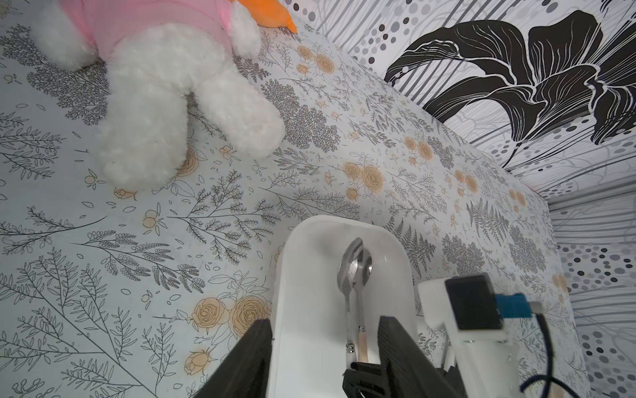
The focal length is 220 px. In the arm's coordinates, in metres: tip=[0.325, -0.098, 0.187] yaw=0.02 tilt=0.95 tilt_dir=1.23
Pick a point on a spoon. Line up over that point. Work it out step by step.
Spoon: at (347, 270)
Going straight down, the gripper lands at: (249, 310)
Gap right in the picture ≈ 0.109 m
Gap up in the picture ≈ 0.042 m
Picture right, in the arm's axes = (cos(yaw), sin(yaw)) = (cos(0.02), sin(0.02)) = (1.000, 0.020)
Picture up, in the arm's axes = (-sin(yaw), cos(yaw)) = (-0.020, 1.000)
Move = gap right × picture right + gap up × picture up = 0.109 × (1.000, 0.020) + 0.042 × (-0.020, 1.000) = (0.108, 0.044) m
New position = tip + move = (0.325, -0.098) + (0.108, 0.044) = (0.433, -0.054) m
Distance to move = √(0.108² + 0.044²) = 0.117 m
Lined up already (within 0.02 m)? 0.117 ≥ 0.02, so no
